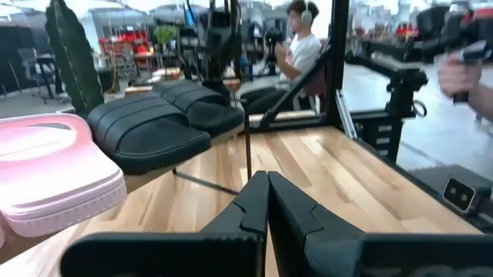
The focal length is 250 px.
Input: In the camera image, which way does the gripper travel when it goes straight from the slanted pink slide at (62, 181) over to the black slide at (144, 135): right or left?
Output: Right
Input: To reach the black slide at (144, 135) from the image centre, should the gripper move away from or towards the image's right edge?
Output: Away from
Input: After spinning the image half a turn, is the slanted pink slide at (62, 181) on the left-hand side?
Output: No
